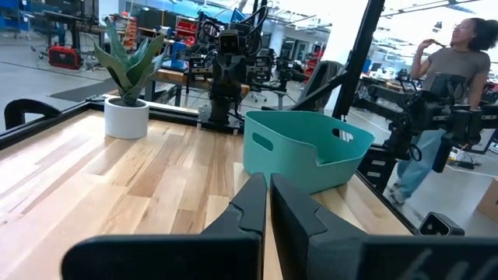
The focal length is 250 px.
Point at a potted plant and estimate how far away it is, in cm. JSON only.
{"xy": [130, 68], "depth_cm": 53.5}
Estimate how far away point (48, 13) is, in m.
4.27
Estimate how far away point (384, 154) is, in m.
0.82
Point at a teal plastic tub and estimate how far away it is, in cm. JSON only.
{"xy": [292, 146], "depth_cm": 43.5}
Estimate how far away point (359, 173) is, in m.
0.64
